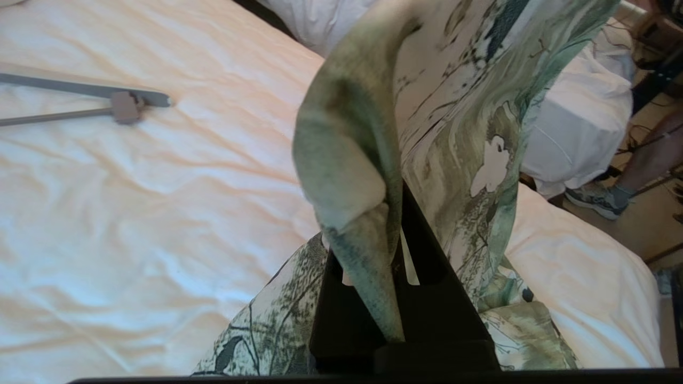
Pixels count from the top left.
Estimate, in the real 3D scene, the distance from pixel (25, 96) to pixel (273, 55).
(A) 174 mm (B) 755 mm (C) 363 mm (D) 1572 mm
C
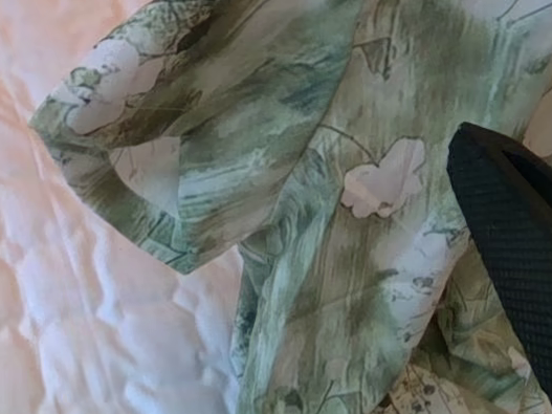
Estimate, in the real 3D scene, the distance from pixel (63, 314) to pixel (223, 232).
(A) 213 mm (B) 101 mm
A
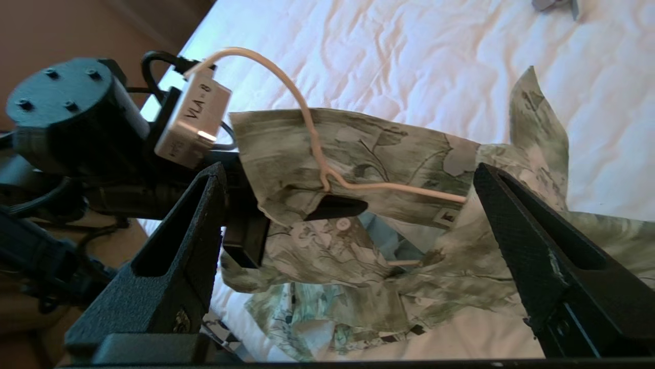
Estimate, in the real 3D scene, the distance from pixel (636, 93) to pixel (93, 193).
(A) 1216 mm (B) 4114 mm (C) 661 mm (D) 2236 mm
C
